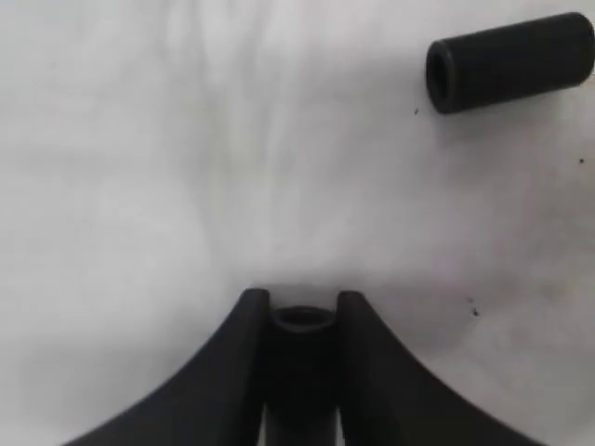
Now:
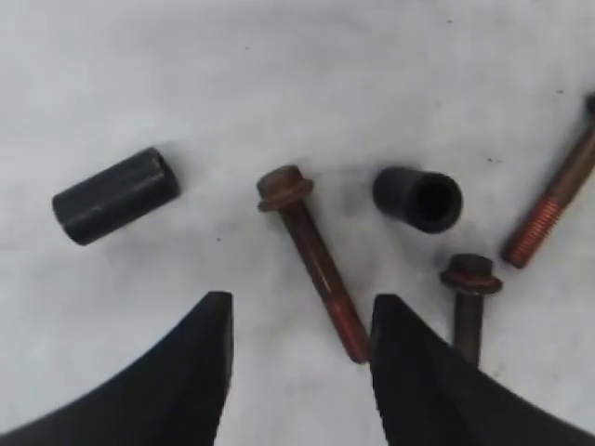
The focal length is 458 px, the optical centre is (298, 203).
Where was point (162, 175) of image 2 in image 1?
moved
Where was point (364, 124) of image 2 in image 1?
out of view
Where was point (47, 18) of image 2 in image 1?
out of view
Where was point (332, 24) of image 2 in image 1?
out of view
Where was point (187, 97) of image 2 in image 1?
out of view
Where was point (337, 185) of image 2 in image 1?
out of view
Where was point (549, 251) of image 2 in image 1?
out of view
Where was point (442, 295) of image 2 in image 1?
out of view
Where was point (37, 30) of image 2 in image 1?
out of view
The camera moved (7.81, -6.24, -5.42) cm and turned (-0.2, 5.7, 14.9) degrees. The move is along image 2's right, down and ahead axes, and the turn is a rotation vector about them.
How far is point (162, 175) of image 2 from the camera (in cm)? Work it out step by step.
Same point in image 1: it moved, so can't triangulate
Depth ~ 14.3 cm
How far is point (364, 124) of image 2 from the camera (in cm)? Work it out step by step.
Same point in image 1: out of view, so can't triangulate
Depth ~ 16.6 cm
